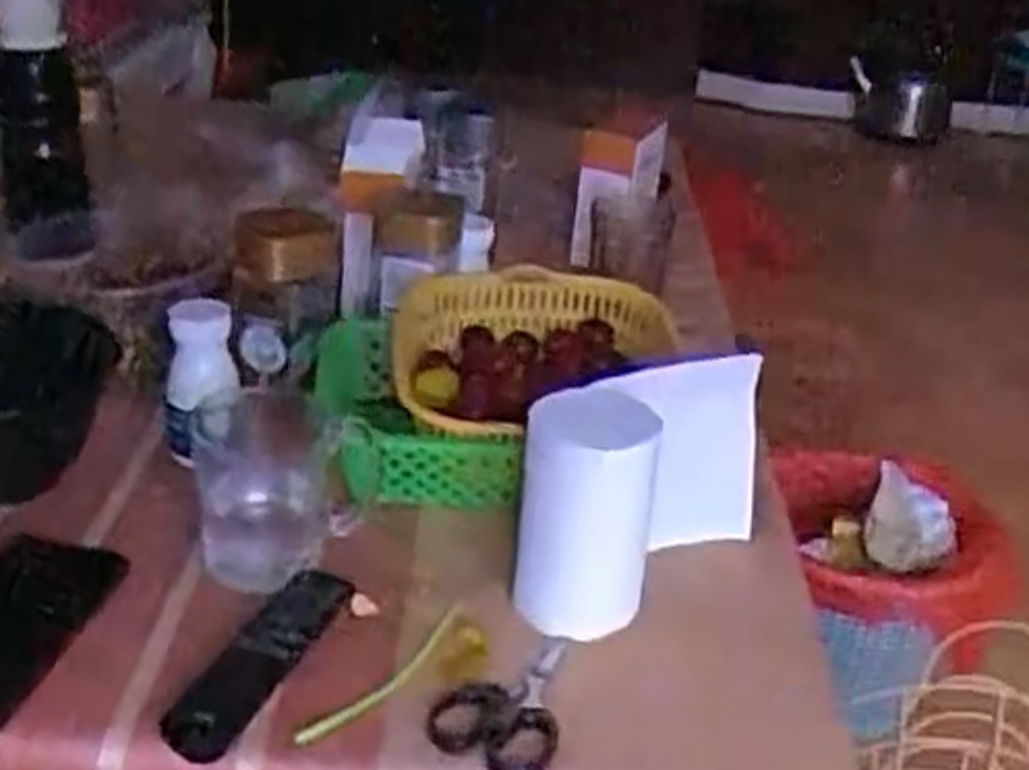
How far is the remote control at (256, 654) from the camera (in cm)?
67.1
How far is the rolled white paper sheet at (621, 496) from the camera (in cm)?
76.1
